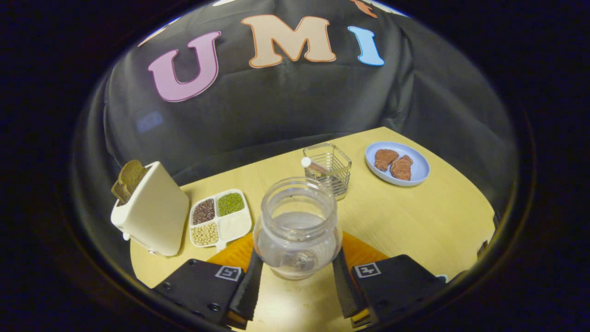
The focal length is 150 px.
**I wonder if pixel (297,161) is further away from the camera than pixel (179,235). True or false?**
True.

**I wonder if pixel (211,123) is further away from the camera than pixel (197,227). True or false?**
True.

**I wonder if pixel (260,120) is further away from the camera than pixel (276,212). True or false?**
True.

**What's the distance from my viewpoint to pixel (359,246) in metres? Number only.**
0.102

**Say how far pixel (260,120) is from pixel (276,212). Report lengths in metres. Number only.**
0.511

